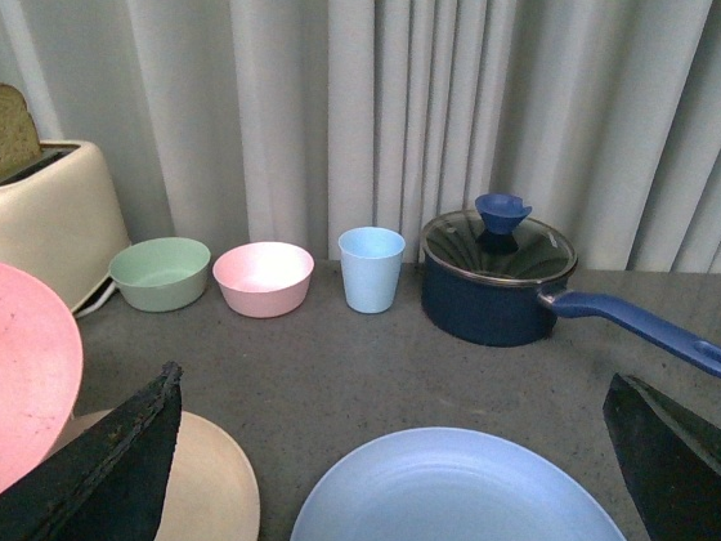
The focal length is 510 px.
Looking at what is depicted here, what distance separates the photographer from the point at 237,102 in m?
0.623

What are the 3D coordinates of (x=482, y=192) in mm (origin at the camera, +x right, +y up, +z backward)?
(154, 99, -654)

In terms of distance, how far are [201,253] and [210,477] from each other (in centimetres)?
33.4

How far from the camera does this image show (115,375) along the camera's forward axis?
19.64 inches

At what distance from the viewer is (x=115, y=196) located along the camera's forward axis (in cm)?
64.7

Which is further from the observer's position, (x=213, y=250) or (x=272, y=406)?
(x=213, y=250)

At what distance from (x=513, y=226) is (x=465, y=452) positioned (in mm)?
258

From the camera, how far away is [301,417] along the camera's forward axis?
45.9 centimetres

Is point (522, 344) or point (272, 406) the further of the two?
point (522, 344)

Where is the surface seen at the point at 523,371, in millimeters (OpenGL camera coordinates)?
(165, -103, -524)

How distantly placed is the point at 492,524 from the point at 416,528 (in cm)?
5.5

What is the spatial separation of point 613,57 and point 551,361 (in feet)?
1.156

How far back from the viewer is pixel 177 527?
0.351 metres

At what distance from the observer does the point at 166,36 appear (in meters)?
0.568

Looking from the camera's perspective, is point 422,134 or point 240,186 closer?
point 422,134

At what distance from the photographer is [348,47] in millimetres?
557

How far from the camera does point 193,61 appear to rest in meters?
0.601

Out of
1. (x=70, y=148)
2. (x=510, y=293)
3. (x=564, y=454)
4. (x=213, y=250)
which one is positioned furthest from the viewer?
(x=213, y=250)

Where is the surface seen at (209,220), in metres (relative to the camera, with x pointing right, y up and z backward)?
(-0.211, 0.069, -0.708)

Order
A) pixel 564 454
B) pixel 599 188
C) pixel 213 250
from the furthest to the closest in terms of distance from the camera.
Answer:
pixel 213 250 → pixel 599 188 → pixel 564 454

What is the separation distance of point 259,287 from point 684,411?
58.3cm

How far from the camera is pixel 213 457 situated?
0.390m

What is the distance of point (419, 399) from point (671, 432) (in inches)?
16.28
